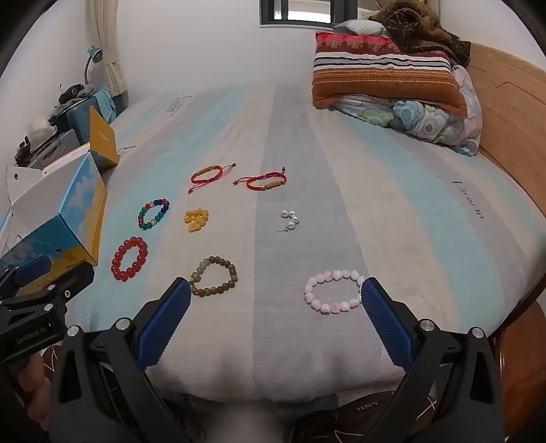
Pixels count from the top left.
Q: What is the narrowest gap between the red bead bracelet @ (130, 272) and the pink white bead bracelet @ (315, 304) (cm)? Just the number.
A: 22.6
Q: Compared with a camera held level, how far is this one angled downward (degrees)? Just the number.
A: 45
